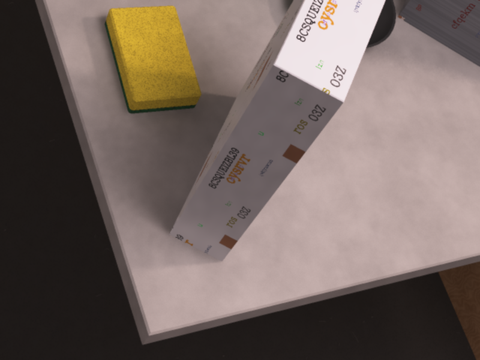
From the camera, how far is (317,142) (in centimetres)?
107.8

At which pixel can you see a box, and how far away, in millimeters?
(276, 118), 769 millimeters

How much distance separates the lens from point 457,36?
1.181 m

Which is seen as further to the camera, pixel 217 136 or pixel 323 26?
pixel 217 136

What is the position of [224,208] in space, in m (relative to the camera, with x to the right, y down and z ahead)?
(-0.014, 0.025, 0.898)

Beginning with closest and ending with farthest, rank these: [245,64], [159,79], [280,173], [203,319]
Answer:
[280,173]
[203,319]
[159,79]
[245,64]

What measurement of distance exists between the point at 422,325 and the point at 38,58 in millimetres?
982

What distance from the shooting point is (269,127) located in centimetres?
78.1

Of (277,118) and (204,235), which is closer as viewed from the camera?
(277,118)

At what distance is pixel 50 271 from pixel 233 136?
118.3 centimetres

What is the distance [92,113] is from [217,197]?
19.3cm

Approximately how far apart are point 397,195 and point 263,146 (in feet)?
1.037

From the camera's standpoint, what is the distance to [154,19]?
3.448 feet

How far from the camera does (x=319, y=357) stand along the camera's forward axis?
2.011 m

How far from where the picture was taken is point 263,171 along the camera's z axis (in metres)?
0.831

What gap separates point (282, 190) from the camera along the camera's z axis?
1036 millimetres

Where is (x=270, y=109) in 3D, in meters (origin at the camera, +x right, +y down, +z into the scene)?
(0.023, -0.053, 0.764)

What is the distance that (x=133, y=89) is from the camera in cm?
100.4
